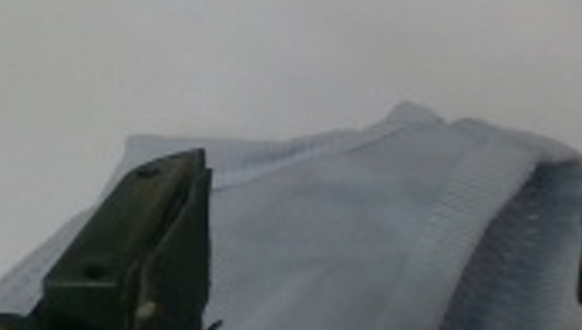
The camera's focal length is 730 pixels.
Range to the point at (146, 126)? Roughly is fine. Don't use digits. ten inches
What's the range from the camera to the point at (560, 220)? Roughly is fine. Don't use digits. seven inches
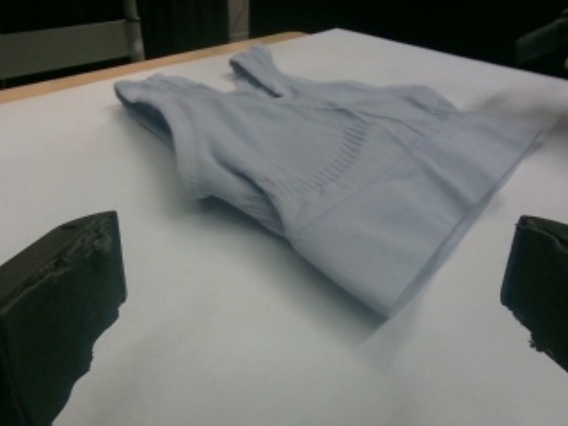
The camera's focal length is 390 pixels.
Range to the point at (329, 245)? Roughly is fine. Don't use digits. seven inches
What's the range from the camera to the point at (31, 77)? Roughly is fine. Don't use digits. sixty-four inches
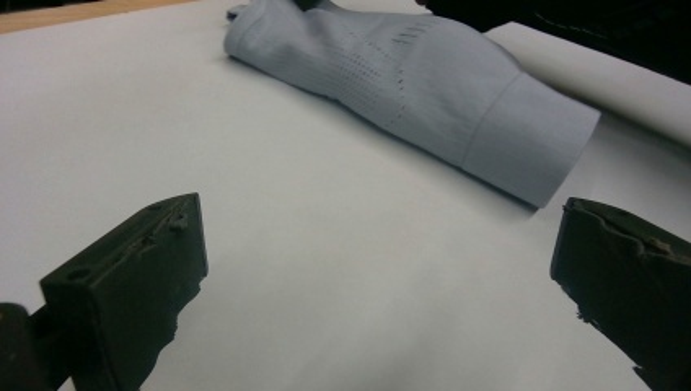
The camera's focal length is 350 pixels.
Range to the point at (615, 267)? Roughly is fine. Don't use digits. three inches
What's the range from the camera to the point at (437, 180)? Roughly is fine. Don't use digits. nine inches
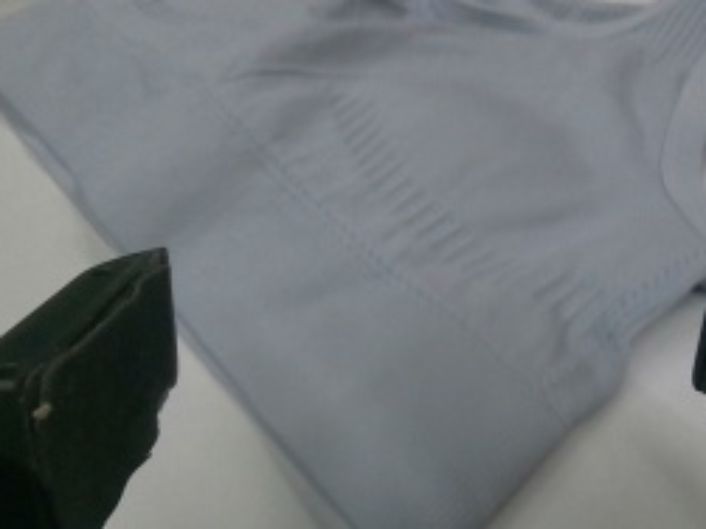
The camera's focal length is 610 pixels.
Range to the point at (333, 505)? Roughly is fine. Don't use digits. six inches
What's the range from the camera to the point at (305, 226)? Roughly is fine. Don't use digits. eight inches
